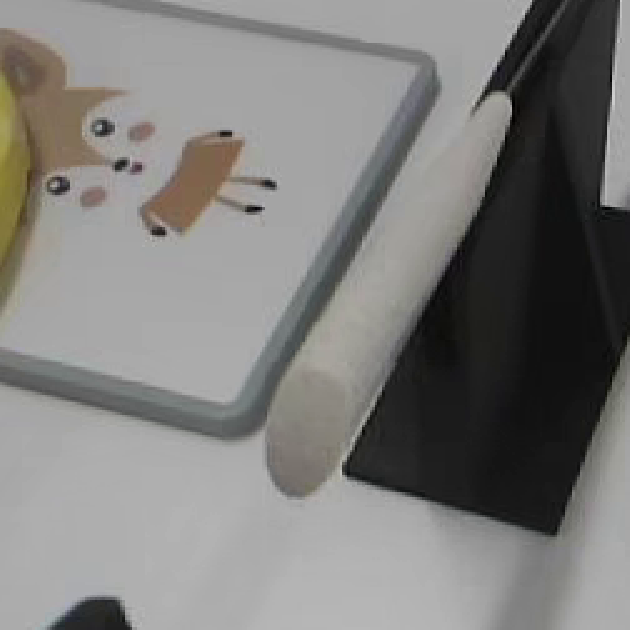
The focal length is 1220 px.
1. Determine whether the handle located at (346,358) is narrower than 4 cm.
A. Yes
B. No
A
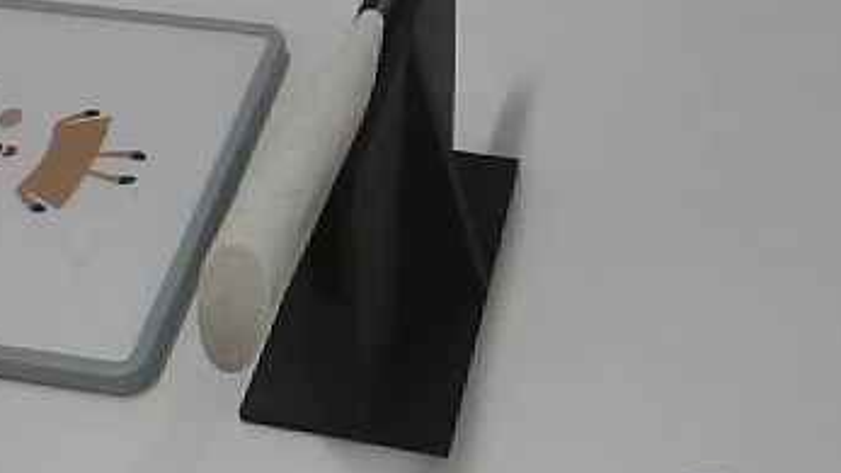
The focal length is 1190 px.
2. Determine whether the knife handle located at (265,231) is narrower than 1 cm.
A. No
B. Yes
A
